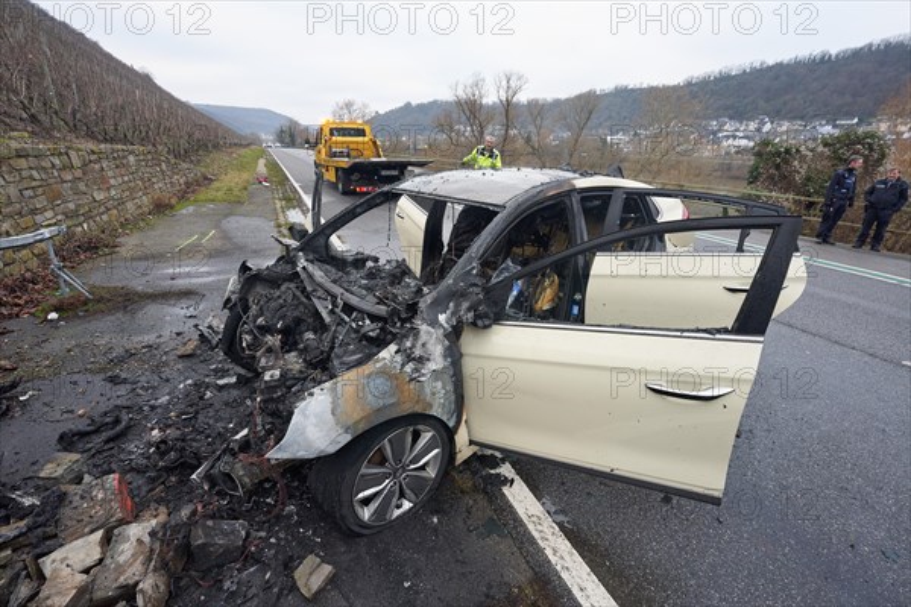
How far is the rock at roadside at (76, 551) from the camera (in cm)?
194.0
